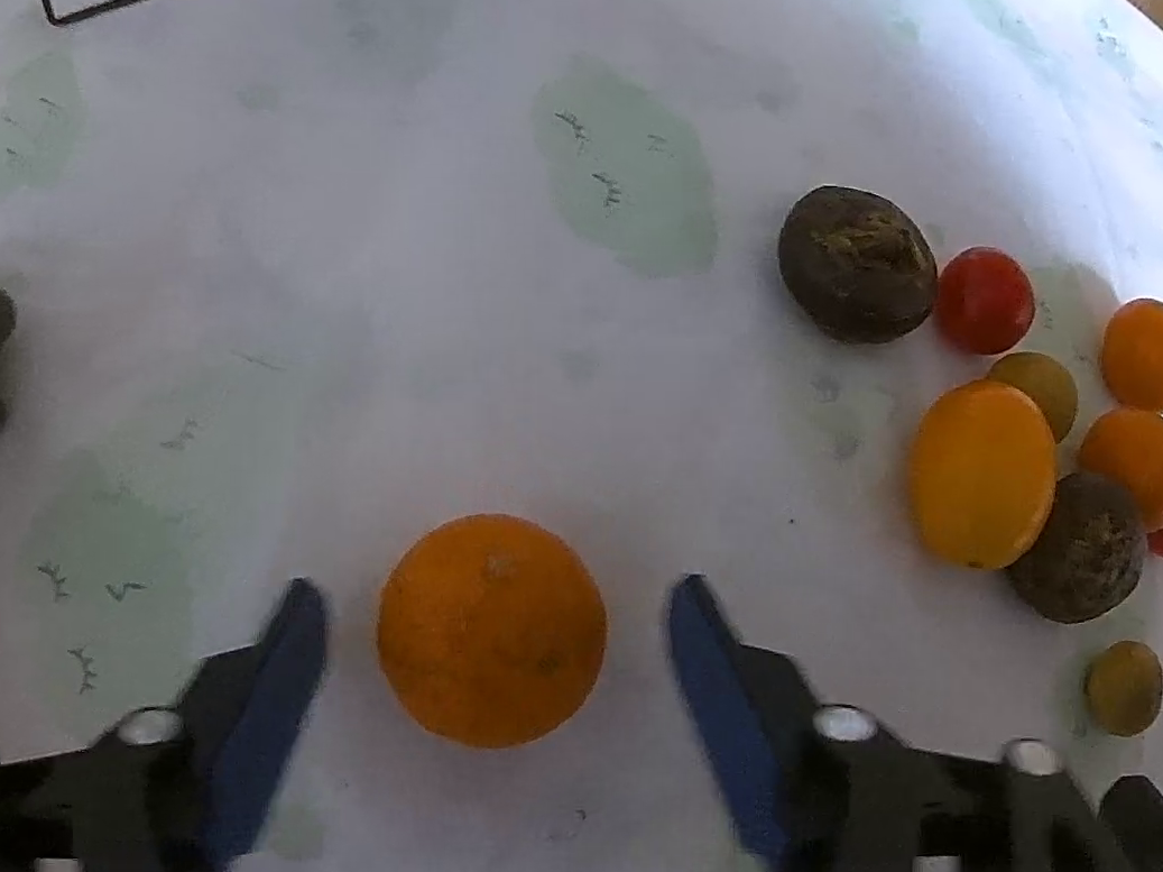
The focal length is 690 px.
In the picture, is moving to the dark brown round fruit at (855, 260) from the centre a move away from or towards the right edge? Towards
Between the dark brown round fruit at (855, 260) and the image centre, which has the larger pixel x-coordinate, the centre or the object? The object
